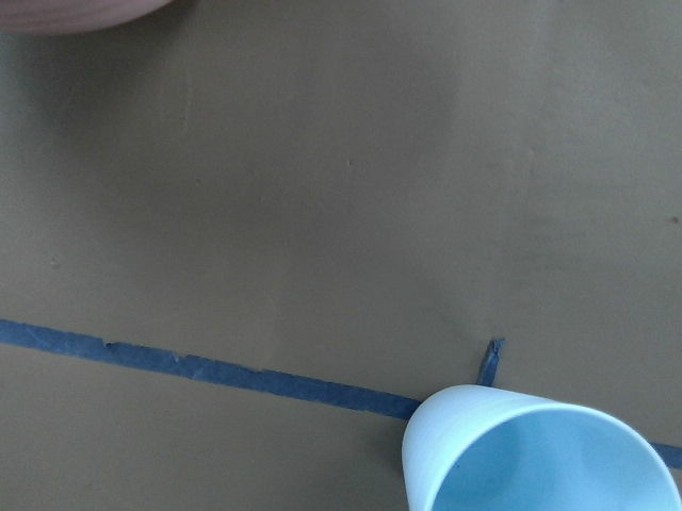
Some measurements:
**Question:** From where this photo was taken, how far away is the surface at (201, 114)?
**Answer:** 219 mm

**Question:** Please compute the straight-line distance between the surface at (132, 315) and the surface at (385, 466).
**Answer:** 127 mm

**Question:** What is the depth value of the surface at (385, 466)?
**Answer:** 215 mm

